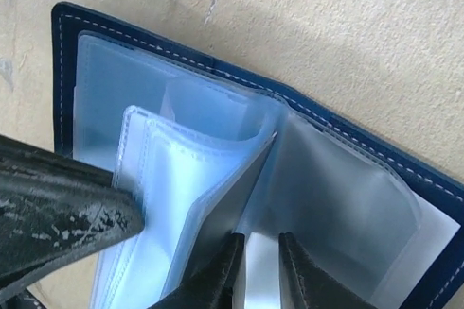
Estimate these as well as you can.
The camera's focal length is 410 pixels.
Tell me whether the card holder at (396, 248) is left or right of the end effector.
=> right
